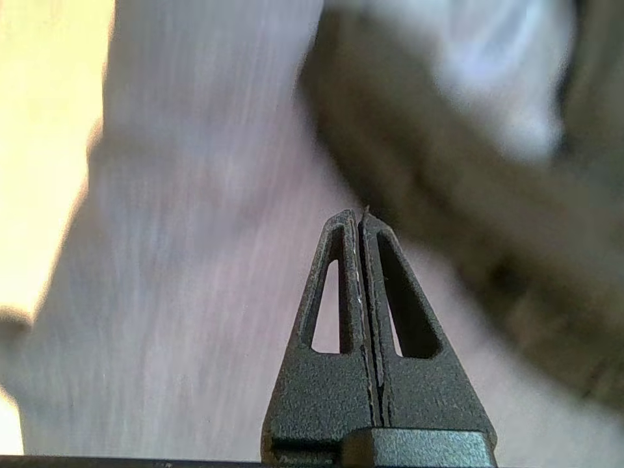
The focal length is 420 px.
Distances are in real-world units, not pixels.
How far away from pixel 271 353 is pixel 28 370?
10.9cm

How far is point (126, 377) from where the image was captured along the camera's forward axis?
193mm

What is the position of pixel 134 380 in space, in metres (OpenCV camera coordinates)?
(-0.081, 0.067, 0.193)

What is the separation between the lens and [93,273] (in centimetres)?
19.6

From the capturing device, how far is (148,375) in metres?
0.194

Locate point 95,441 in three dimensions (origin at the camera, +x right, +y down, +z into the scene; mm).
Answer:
(-99, 94, 192)

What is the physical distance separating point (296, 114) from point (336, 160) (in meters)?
0.030

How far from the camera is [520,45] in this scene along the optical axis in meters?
0.235

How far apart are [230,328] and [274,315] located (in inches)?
0.83

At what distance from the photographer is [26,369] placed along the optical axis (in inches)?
7.50

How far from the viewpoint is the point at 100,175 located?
19.8 cm

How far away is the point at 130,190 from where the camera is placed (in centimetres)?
19.7

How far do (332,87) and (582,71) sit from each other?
156 mm

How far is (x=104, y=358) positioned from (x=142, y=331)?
2.1 centimetres

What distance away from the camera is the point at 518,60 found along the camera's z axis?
0.772 feet

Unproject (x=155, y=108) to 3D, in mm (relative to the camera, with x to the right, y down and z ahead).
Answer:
(-72, -58, 197)

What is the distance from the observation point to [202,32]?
19.7 centimetres

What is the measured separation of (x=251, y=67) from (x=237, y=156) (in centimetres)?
4.2
